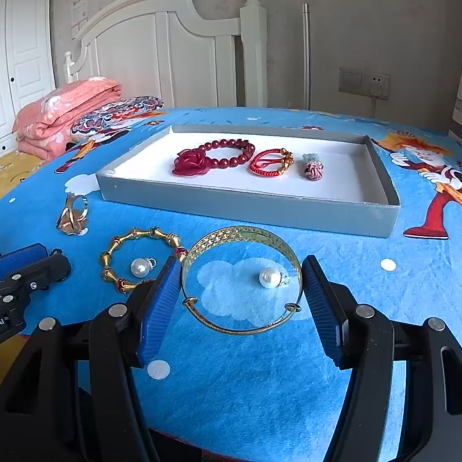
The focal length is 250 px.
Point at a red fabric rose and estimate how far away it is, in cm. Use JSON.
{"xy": [191, 162], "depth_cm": 27.8}
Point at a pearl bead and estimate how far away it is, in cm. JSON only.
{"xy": [268, 277], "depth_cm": 15.3}
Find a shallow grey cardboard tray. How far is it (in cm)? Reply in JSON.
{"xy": [268, 208], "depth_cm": 19.9}
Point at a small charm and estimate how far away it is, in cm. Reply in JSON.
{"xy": [314, 168], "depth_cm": 26.0}
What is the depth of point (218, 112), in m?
0.539
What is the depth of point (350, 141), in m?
0.311
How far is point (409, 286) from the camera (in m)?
0.142
